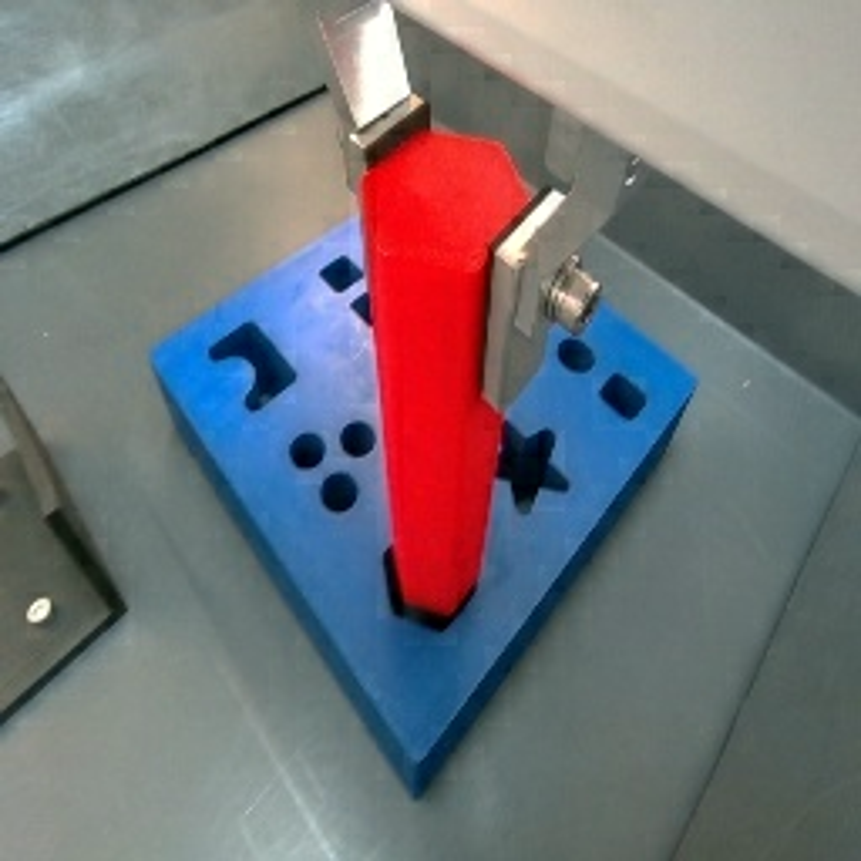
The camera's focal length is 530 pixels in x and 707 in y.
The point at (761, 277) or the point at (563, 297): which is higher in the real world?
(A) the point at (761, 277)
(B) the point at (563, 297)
B
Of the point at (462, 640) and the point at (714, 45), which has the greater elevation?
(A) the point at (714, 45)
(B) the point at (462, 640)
A
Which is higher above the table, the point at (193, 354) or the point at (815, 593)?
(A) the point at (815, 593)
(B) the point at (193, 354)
B
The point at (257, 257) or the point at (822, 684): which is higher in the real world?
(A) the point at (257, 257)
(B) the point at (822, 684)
B
